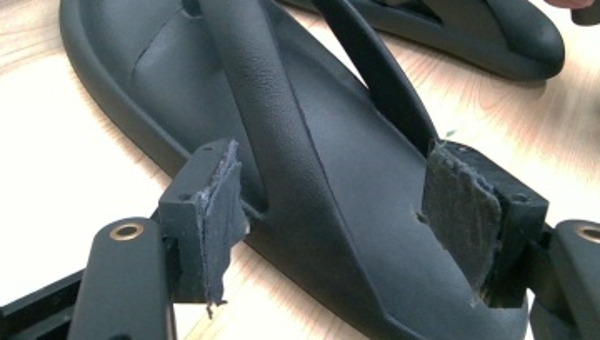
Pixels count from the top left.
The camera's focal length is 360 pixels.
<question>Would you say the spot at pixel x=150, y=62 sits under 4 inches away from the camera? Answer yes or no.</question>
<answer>No</answer>
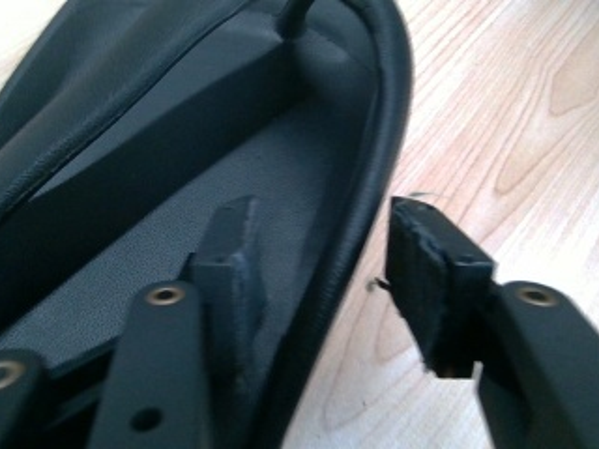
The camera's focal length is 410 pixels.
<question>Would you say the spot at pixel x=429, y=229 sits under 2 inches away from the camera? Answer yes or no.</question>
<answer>No</answer>
